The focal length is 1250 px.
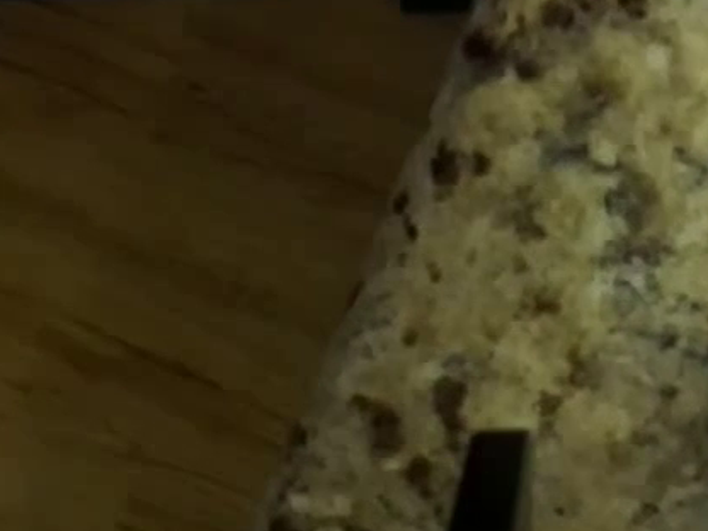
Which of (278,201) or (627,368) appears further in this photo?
(278,201)

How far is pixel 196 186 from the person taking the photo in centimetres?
111.6

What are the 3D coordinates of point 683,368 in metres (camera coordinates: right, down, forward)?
(0.052, 0.016, 0.195)

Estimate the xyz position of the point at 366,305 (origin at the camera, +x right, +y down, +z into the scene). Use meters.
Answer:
(0.002, 0.007, 0.210)

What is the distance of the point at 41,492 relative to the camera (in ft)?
4.03

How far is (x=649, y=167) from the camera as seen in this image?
0.19 m

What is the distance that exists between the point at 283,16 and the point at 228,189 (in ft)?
0.50

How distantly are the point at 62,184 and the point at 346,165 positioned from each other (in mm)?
249

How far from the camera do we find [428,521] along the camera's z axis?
21.4 cm

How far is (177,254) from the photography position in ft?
3.73

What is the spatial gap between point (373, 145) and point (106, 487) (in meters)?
0.41

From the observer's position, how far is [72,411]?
47.25 inches

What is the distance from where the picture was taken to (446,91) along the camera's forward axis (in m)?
0.20

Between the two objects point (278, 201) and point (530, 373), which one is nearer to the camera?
point (530, 373)

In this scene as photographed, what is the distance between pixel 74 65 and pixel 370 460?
0.96 metres

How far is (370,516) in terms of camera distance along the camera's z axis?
0.709ft

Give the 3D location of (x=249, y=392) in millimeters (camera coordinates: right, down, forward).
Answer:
(-88, 112, 1145)

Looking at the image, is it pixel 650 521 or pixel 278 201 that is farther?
pixel 278 201

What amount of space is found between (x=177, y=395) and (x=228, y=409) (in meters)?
0.05

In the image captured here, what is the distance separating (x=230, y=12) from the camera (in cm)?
107.4

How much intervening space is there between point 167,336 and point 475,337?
0.97 m
